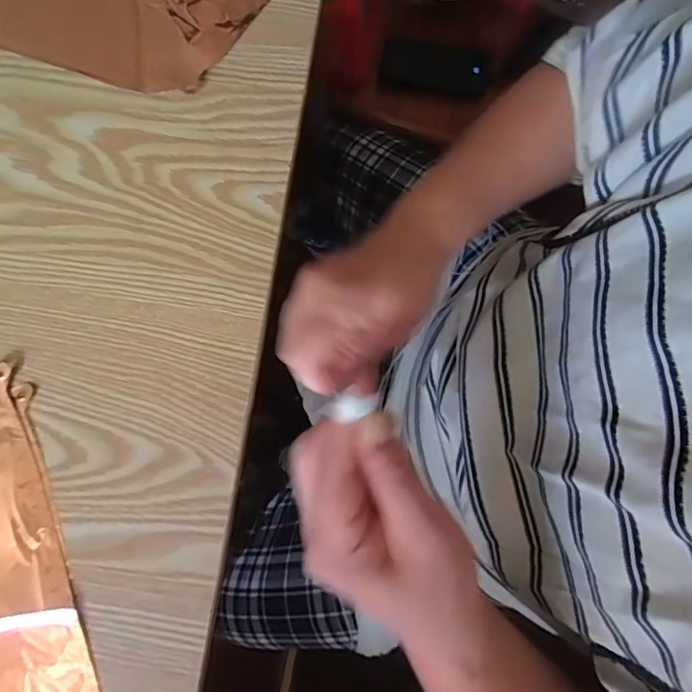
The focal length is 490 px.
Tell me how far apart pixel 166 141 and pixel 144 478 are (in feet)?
0.746

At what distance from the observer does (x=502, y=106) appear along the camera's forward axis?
0.321 metres

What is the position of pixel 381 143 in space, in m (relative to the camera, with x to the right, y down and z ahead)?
(0.043, -0.258, 0.578)

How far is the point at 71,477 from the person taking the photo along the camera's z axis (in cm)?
31.2

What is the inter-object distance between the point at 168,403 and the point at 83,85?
0.243 m

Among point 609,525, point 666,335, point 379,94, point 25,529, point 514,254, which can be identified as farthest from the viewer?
point 379,94

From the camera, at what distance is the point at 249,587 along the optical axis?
549 millimetres

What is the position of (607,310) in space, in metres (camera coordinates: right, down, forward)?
(0.141, -0.022, 0.266)

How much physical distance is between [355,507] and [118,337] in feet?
0.635

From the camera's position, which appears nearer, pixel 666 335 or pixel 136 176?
pixel 666 335

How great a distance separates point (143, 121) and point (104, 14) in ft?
0.331

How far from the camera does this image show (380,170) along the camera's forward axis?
557 mm

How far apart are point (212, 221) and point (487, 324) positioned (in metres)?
0.216

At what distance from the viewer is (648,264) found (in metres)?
0.248

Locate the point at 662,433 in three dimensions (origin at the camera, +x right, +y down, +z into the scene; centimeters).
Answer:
(14.7, 3.8, 23.8)

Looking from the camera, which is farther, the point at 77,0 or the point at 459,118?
the point at 459,118

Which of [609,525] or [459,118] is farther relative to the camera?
[459,118]

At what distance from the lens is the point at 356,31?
67.2cm

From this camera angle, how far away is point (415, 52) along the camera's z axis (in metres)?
0.697

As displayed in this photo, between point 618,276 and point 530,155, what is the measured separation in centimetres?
10.5

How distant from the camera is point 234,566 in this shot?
0.560m

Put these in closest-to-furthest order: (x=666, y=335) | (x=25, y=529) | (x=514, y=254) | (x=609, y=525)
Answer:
(x=666, y=335)
(x=609, y=525)
(x=25, y=529)
(x=514, y=254)

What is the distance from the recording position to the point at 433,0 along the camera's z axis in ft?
2.192
